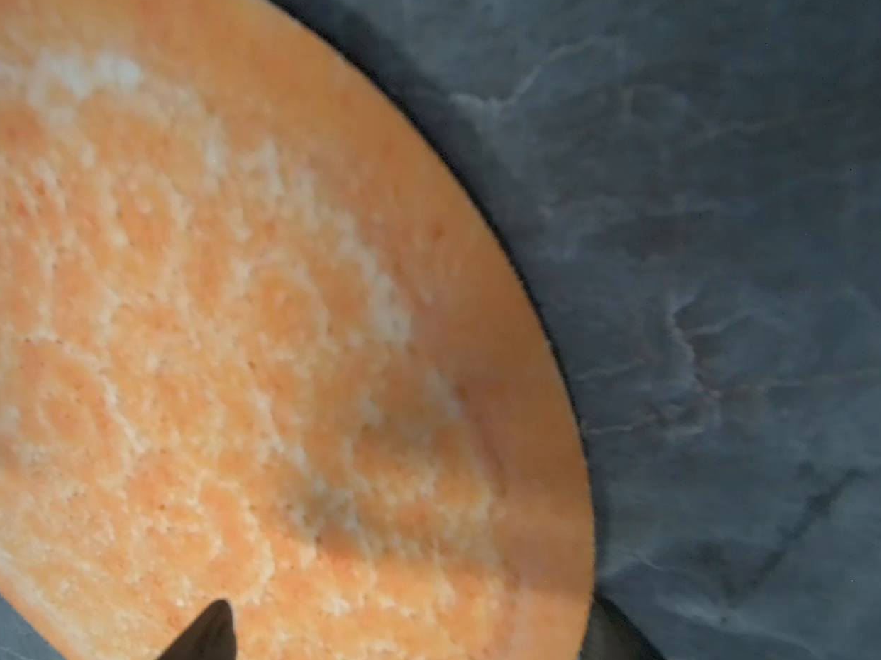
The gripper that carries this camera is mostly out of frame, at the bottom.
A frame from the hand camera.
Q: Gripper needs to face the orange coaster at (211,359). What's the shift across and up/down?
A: Left 4.0 centimeters, then up 4.6 centimeters.
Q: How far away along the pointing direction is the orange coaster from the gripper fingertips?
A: ~2.4 centimeters.
